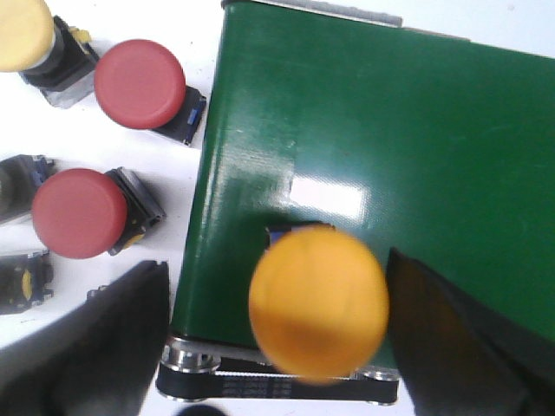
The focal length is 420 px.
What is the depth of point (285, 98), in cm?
19.0
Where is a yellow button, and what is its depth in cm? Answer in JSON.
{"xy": [318, 301], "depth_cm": 11.4}
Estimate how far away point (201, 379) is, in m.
0.186
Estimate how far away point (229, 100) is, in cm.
18.9
